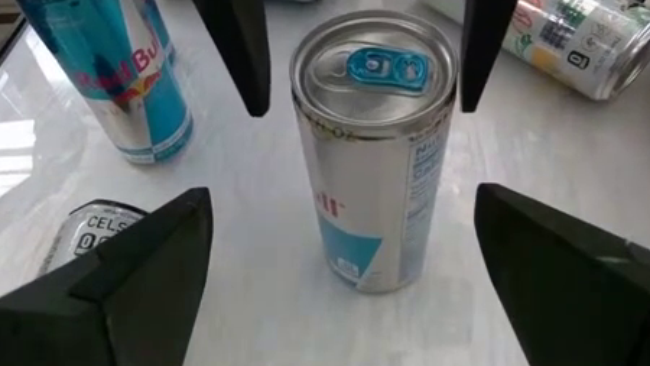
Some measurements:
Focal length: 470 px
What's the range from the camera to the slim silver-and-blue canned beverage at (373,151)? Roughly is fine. 14 centimeters.
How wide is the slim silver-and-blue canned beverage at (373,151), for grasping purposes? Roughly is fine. 5 centimeters.
